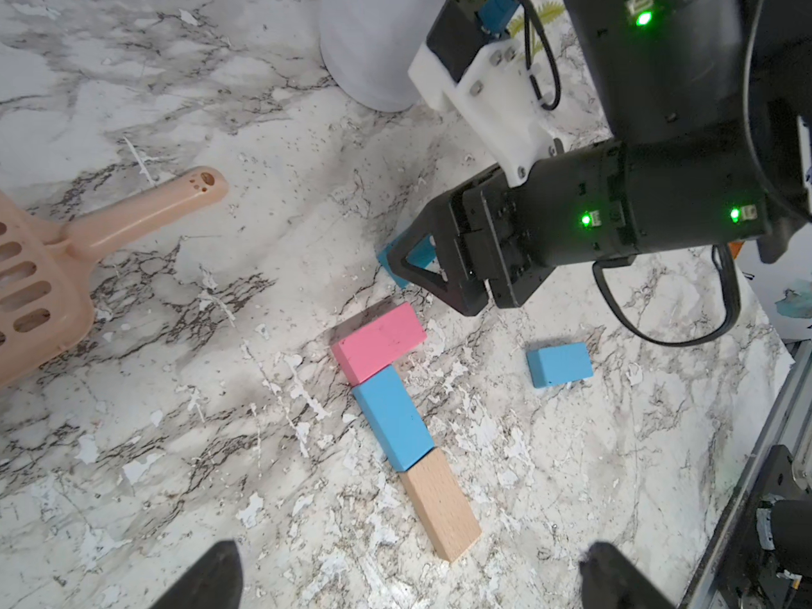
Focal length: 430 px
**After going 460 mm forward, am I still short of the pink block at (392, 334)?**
No.

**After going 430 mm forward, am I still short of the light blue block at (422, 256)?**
No.

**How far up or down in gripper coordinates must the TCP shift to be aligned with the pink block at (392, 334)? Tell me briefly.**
Move the gripper 55 mm down.

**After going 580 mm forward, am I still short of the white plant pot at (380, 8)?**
No.

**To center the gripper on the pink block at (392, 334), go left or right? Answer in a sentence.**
Aligning the TCP with the pink block at (392, 334) requires a shift to the left.

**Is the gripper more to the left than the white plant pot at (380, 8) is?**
No.

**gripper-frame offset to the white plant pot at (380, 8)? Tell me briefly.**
Shift 18 mm left, 125 mm up and 256 mm forward.

